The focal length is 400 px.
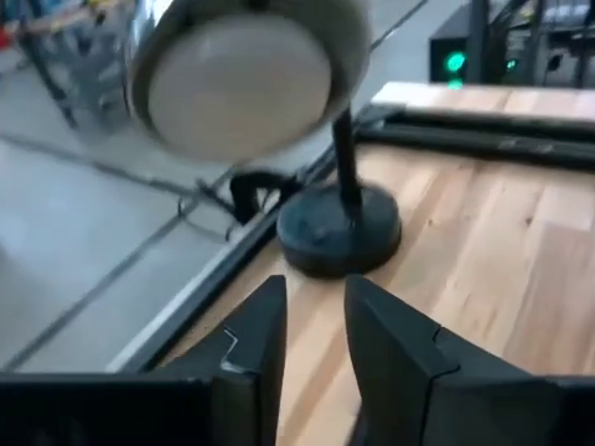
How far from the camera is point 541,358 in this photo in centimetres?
27.8

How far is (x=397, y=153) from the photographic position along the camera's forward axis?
1.727 feet

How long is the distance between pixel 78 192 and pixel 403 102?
8.383 ft

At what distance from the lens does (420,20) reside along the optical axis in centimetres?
368.9

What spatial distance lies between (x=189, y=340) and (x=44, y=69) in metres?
3.79

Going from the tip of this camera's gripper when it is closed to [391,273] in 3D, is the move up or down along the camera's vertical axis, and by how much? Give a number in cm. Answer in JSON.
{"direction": "down", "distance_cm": 2.6}

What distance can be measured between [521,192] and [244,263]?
293 millimetres

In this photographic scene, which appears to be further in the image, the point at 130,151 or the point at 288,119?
the point at 130,151

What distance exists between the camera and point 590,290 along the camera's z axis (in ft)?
1.03

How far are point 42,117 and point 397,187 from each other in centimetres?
451.1

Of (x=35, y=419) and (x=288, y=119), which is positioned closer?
(x=35, y=419)

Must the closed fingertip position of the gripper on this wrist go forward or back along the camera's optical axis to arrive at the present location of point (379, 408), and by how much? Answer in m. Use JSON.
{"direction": "back", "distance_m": 0.029}

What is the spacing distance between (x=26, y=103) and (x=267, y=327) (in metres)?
5.45

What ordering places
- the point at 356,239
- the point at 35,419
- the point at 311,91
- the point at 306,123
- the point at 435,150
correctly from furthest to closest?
the point at 435,150 → the point at 356,239 → the point at 306,123 → the point at 311,91 → the point at 35,419

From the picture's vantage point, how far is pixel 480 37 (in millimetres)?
1292

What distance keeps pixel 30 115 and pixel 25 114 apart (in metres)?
0.11

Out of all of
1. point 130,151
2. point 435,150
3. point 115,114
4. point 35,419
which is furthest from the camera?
point 115,114

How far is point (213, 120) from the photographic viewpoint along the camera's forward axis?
0.21 meters

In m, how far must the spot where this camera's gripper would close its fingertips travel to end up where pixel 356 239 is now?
0.28

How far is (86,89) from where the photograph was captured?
3.23m

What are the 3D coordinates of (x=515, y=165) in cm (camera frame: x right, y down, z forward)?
(24.1, -6.4, 45.0)

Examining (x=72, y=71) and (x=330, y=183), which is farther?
(x=72, y=71)

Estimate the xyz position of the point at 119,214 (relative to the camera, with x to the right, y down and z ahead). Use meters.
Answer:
(-1.031, -0.046, 2.292)

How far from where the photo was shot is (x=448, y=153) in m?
0.50

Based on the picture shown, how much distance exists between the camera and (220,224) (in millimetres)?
2002

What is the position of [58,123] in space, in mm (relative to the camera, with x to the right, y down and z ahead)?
(-2268, -948, 3733)

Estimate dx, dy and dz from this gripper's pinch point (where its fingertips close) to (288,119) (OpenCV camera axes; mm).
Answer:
(-12, -77, 112)
